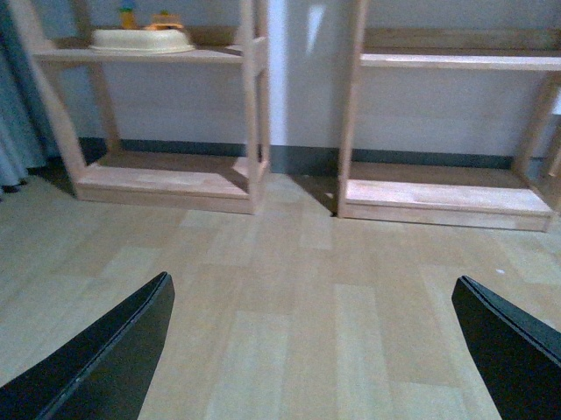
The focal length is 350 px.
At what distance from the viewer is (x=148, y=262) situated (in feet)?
2.923

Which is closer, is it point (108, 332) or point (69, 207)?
point (108, 332)

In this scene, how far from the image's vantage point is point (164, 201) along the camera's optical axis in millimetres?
1129

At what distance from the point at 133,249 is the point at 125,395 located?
36.61 inches

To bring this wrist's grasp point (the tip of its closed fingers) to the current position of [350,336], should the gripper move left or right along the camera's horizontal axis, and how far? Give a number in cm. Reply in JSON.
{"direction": "right", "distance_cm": 13.2}

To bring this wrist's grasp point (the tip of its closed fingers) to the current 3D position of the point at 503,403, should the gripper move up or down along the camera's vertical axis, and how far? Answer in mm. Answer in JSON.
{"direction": "down", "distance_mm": 23}

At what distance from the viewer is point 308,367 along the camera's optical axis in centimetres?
64.4

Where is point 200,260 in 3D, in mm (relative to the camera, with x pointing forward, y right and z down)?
(902, -206, 117)

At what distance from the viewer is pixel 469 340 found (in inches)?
3.64

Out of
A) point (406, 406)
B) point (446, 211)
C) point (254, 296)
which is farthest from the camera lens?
point (446, 211)

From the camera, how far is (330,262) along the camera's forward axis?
2.970 ft

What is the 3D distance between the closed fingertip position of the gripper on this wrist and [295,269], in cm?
78.7

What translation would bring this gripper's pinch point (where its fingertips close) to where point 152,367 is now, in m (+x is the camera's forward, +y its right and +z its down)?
(-0.015, -0.041, 0.017)

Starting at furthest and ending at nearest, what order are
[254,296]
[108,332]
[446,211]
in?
[446,211]
[254,296]
[108,332]

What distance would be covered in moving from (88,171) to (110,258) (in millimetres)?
461

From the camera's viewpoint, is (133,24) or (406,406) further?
(133,24)

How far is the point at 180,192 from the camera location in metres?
1.107

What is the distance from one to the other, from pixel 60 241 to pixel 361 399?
868 millimetres

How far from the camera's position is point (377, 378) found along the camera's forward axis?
0.626 m

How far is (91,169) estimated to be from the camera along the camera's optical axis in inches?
48.10

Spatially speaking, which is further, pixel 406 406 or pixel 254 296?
pixel 254 296

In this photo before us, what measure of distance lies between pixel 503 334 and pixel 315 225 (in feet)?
3.194

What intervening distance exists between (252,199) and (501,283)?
0.701 metres

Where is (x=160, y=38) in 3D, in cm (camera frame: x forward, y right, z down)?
(89.5, -30.8, -45.5)

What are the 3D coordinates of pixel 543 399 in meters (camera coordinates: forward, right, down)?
(0.071, 0.054, 0.038)

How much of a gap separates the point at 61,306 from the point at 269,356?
468 mm

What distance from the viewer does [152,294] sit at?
87mm
